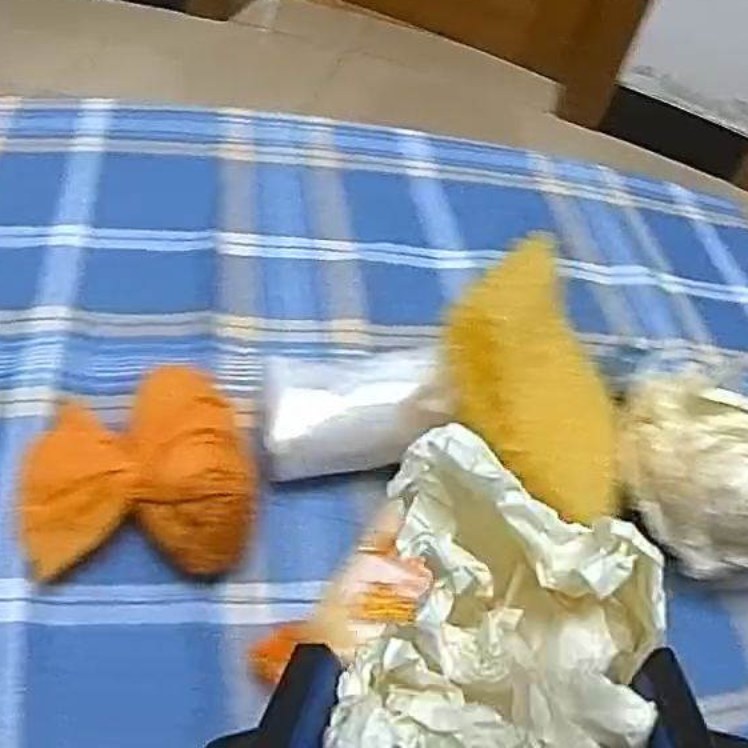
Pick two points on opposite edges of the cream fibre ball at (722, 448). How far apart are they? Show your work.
True size ~ 6.6 cm
Edge pixels: (722, 366), (722, 578)
Apparent size = 578 - 366 = 212 px
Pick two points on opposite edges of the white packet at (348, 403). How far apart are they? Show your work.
True size ~ 3.3 cm
Edge pixels: (345, 360), (354, 473)
Apparent size = sqrt((354 - 345)**2 + (473 - 360)**2) = 113 px
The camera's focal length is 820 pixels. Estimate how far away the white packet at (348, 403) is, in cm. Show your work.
Distance = focal length * true size / apparent size = 820 * 3.3 / 113 = 23.9 cm
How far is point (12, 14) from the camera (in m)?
1.435
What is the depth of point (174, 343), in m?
0.256
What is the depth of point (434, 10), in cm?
183.3
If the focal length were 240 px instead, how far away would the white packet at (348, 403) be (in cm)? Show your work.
Distance = focal length * true size / apparent size = 240 * 3.3 / 113 = 7.0 cm
